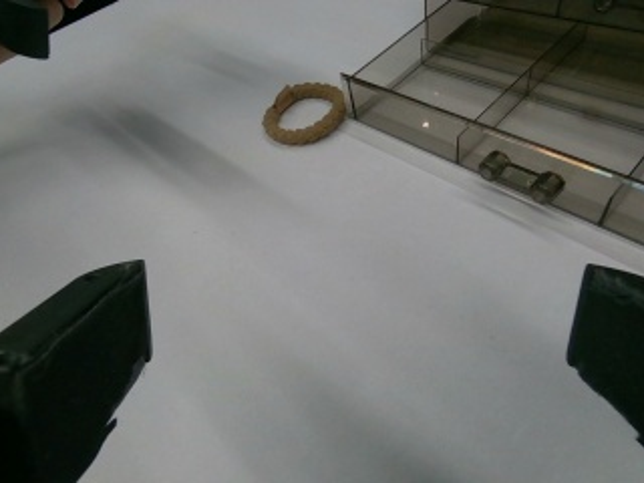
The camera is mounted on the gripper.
- Is the drawer at (x=592, y=121) less than 430 millimetres away from where the picture was taken? Write 1 for yes and 0 for no.
- 1
- What's the z-distance of the small bar handle at (x=520, y=174) from the camera?
- 196 millimetres
- Need depth of the surface at (x=554, y=355) from the camera.
- 158 millimetres
